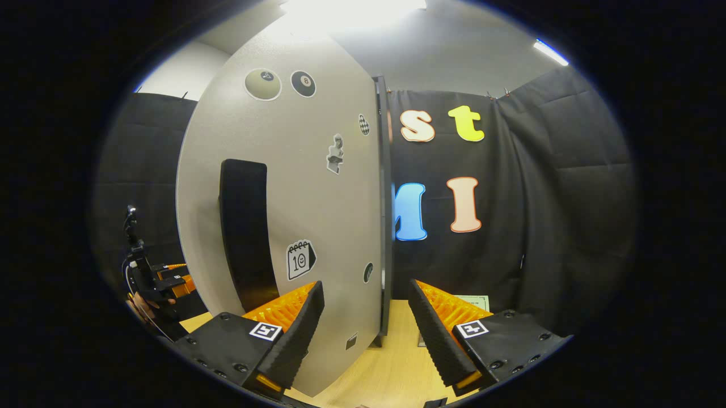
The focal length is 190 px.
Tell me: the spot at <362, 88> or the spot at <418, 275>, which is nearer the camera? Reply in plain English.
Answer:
Out of the spot at <362, 88> and the spot at <418, 275>, closest to the camera is the spot at <362, 88>.
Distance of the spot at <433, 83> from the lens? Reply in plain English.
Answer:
The range from the camera to the spot at <433, 83> is 85.3 cm.
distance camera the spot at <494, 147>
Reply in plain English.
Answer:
In camera coordinates, the spot at <494, 147> has a depth of 71.4 cm.
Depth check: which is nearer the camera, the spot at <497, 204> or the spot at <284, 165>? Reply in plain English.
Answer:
The spot at <497, 204> and the spot at <284, 165> differ in depth, and the closer of them is the spot at <284, 165>.
